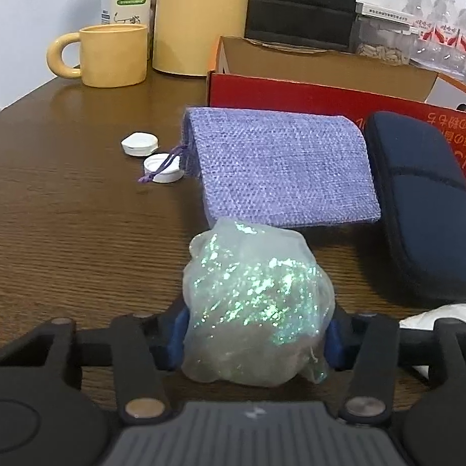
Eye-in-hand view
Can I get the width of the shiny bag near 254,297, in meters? 0.050 meters or so.
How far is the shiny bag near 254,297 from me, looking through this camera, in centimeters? I'd say 11.6 centimeters.
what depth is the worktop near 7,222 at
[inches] I'd say 8.0 inches.
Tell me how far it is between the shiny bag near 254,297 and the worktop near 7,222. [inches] ~7.2 inches
